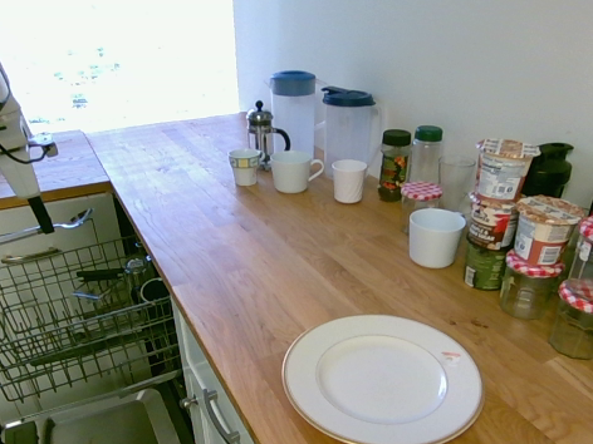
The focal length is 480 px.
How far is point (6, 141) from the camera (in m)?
0.77
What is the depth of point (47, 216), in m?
0.91
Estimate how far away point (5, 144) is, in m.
0.77
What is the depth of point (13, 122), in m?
0.80
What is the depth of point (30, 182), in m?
0.80
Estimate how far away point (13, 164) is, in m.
0.78
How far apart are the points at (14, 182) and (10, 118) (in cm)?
10.9
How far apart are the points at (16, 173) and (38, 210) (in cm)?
12.4
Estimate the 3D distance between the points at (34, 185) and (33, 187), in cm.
0.5
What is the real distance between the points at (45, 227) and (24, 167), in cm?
16.4
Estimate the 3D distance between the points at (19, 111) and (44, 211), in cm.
18.0
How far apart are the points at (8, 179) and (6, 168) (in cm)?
1.8
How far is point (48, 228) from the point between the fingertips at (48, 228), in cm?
1.0
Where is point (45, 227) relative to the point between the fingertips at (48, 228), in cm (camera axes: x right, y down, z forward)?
0.2, -0.1, -1.3
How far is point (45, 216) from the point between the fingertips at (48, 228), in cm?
3.4
